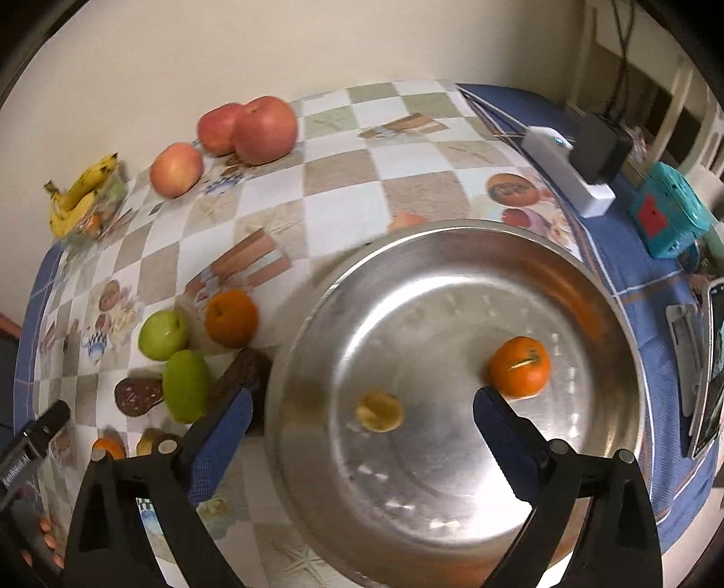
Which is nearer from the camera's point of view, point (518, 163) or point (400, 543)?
point (400, 543)

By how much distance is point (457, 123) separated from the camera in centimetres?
26.1

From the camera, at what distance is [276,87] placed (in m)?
0.298

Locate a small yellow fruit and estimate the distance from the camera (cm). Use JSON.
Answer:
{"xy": [379, 411], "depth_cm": 13.9}

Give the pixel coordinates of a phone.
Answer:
(712,362)

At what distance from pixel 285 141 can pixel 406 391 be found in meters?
0.262

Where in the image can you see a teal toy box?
[667, 210]

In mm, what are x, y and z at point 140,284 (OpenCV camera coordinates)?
(-232, -28, 224)

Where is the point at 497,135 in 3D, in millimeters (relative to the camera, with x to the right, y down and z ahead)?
(160, -205, 247)

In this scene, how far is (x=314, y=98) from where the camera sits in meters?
0.312

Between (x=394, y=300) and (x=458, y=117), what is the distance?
0.867ft

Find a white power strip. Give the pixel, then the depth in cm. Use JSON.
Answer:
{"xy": [570, 167], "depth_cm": 18.3}

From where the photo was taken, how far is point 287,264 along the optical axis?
20.2 centimetres

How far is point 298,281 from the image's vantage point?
0.646ft

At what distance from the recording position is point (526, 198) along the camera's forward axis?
0.192 metres

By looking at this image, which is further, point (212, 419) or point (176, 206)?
point (176, 206)

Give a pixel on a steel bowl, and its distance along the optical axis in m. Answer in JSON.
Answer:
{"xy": [452, 511], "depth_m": 0.127}

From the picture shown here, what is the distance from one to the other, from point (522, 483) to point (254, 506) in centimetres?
16.2

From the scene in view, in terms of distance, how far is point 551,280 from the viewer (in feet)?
0.512

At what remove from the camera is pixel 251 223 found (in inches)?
8.64

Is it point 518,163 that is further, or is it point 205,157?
point 205,157

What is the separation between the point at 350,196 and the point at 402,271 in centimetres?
8.7
